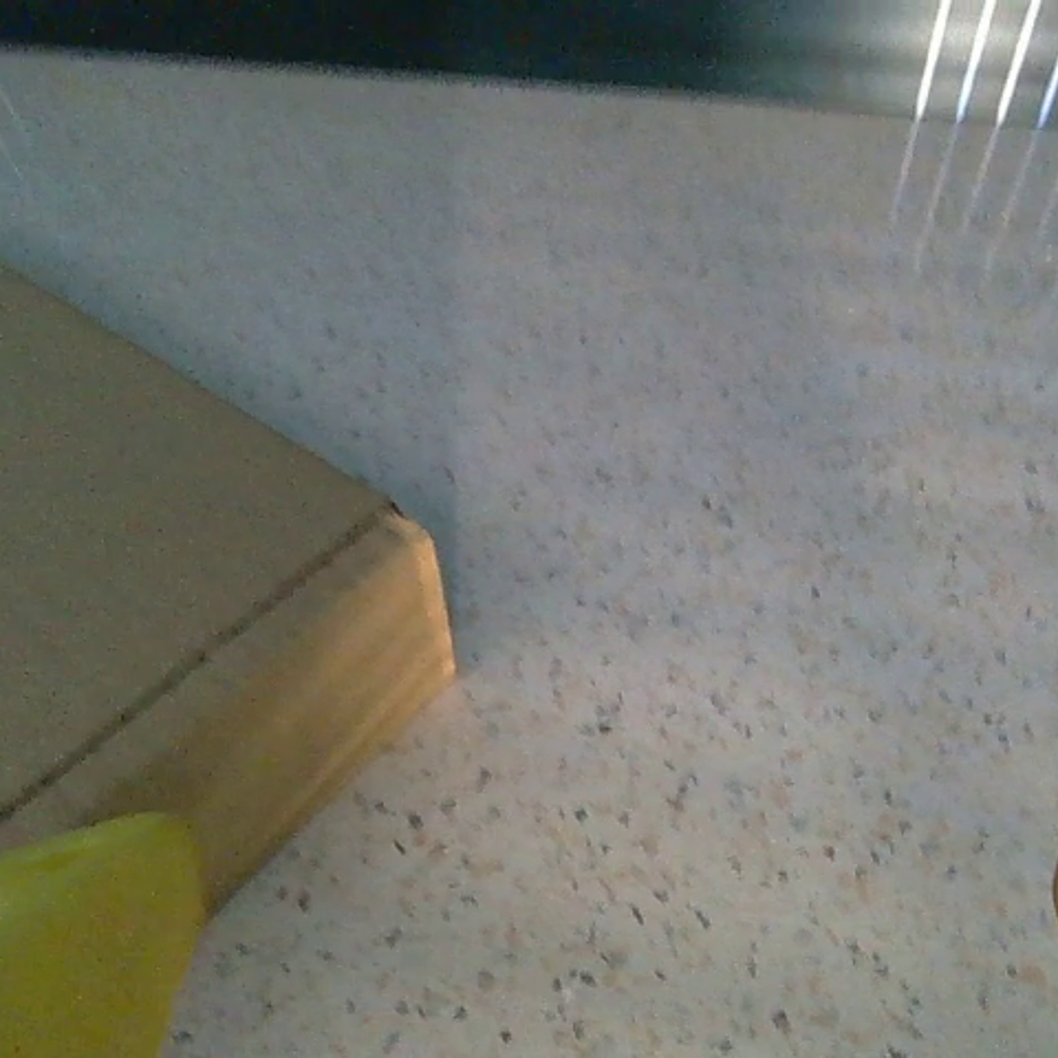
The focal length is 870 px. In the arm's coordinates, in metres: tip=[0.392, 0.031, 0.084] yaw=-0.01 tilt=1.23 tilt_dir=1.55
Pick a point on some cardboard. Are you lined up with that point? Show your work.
Cardboard: pixel (166, 616)
Spot straight below the gripper: (618, 1045)
Error right in the picture ≈ -0.076 m
Error up in the picture ≈ 0.051 m
Picture right, in the arm's axes = (cos(yaw), sin(yaw)) = (cos(-0.01), sin(-0.01)) = (1.000, -0.010)
Picture up, in the arm's axes = (-sin(yaw), cos(yaw)) = (0.010, 1.000)
Move = error right × picture right + error up × picture up = -0.076 × (1.000, -0.010) + 0.051 × (0.010, 1.000) = (-0.075, 0.052) m
New position = tip + move = (0.392, 0.031) + (-0.075, 0.052) = (0.317, 0.083) m
Length of the move = √((-0.075)² + 0.052²) = 0.091 m
Lined up (within 0.02 m)? 0.091 ≥ 0.02, so no
